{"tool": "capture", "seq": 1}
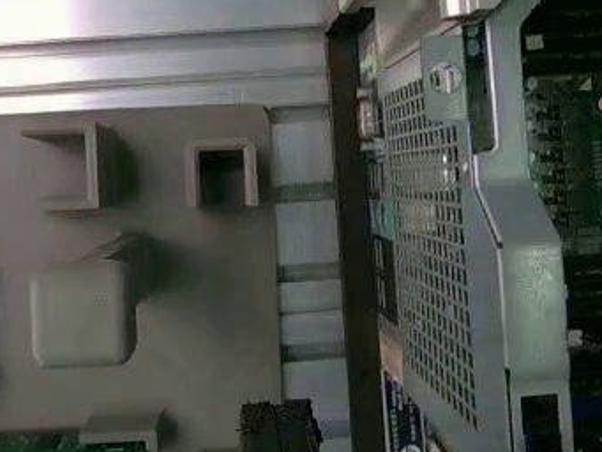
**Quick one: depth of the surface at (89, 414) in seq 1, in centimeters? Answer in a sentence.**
From where the picture was taken, the surface at (89, 414) in seq 1 is about 34.1cm away.

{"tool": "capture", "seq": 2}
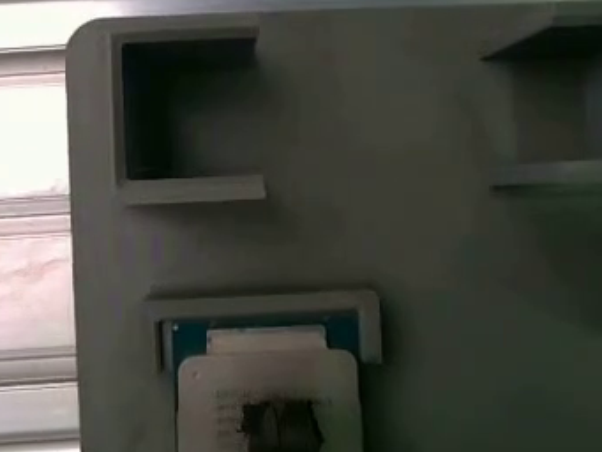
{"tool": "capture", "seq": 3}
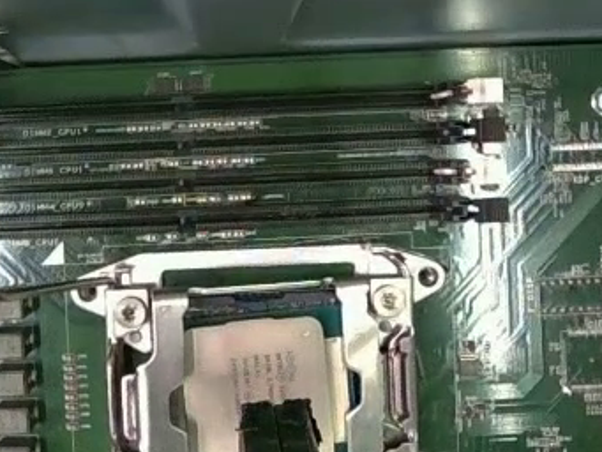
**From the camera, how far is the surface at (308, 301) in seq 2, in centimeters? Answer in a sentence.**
In camera coordinates, the surface at (308, 301) in seq 2 has a depth of 17.3cm.

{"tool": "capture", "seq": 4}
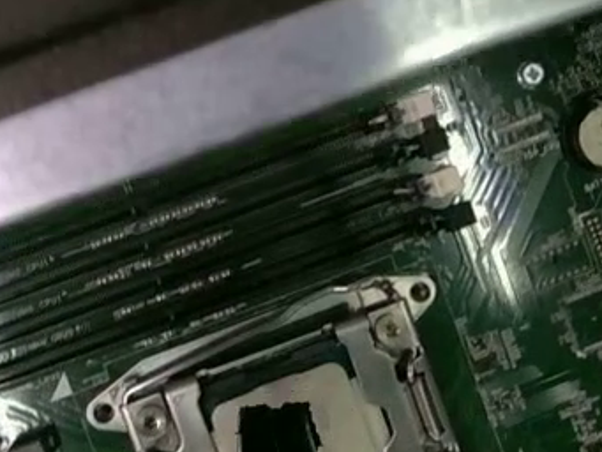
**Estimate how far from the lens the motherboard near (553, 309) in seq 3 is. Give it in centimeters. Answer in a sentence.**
The estimated depth of the motherboard near (553, 309) in seq 3 from the camera is 20.7cm.

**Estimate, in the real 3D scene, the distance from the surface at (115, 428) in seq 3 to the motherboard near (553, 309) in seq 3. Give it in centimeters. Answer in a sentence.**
The motherboard near (553, 309) in seq 3 lies at a distance from the surface at (115, 428) in seq 3 of about 12.6cm.

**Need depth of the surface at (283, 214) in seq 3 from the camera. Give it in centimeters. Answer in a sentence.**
The surface at (283, 214) in seq 3 is at a depth of 19.5cm.

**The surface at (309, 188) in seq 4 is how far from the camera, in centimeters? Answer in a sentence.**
The surface at (309, 188) in seq 4 appears at a camera distance of 19.7cm.

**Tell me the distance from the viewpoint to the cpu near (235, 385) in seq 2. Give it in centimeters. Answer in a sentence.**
Relative to the camera, the cpu near (235, 385) in seq 2 sits at a depth of 16.6cm.

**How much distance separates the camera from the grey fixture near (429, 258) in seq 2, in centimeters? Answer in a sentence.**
The camera is separated from the grey fixture near (429, 258) in seq 2 by 18.6cm.

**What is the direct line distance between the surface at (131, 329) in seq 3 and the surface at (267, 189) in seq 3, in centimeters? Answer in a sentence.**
The distance from the surface at (131, 329) in seq 3 to the surface at (267, 189) in seq 3 is 5.3cm.

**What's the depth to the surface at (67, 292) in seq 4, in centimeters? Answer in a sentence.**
The camera depth at the surface at (67, 292) in seq 4 is 19.0cm.

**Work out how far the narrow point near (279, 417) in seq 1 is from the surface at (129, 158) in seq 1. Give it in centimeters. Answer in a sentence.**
The vector from the narrow point near (279, 417) in seq 1 to the surface at (129, 158) in seq 1 has a length of 20.8cm.

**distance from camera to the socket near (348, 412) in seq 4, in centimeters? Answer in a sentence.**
Along the camera's viewing axis, the socket near (348, 412) in seq 4 is 19.7cm out.

